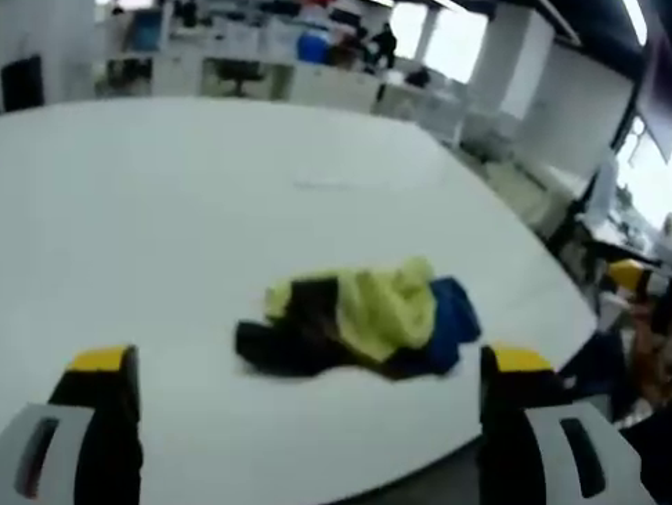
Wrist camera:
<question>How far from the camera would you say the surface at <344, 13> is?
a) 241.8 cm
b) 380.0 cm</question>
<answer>b</answer>
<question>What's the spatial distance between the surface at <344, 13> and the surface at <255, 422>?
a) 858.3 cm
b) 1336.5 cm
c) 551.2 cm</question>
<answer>c</answer>
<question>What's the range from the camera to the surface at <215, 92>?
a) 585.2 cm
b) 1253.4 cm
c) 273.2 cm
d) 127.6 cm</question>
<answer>c</answer>
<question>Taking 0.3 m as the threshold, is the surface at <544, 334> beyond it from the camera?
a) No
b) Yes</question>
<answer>b</answer>
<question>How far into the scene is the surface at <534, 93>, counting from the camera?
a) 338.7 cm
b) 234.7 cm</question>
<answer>a</answer>
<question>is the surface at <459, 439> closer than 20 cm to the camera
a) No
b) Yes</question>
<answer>a</answer>
